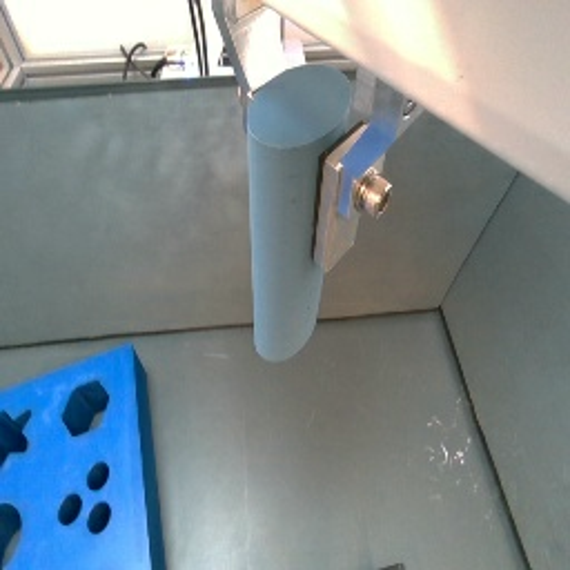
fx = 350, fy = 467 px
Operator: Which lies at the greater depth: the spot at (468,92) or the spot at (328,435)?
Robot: The spot at (328,435) is further away.
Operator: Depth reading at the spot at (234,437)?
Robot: The spot at (234,437) sits about 36.7 cm away.
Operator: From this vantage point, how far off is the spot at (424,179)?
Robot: It's roughly 40.0 cm from the lens.
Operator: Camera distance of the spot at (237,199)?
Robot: Approximately 40.2 cm.
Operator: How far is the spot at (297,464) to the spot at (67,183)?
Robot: Around 34.2 cm.
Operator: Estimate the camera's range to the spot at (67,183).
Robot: Roughly 39.0 cm.
